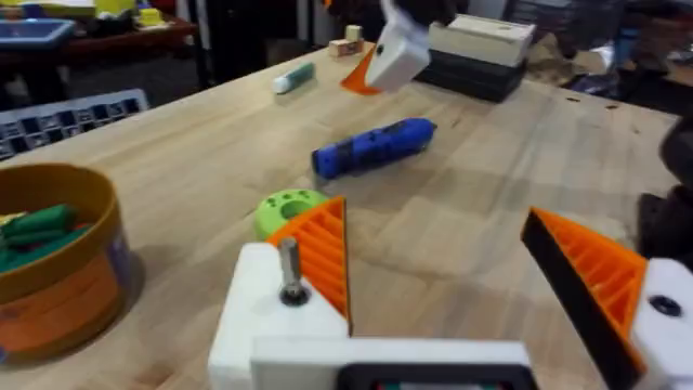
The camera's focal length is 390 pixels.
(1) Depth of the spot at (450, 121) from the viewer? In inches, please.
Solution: 27.0 inches
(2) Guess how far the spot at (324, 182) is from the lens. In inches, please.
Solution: 20.1 inches
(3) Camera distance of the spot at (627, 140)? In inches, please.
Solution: 26.6 inches
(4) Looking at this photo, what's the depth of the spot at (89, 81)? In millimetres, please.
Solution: 2964 millimetres
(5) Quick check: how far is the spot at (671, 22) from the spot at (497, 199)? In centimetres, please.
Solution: 153.1 centimetres
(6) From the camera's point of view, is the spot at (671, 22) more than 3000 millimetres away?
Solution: no
